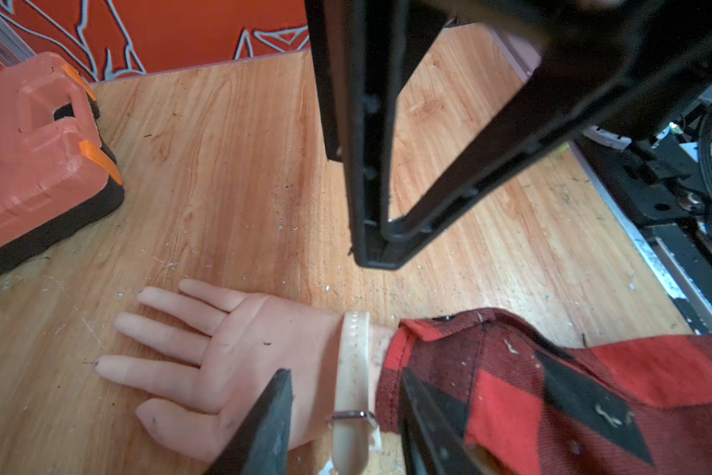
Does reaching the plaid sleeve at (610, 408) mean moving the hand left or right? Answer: right
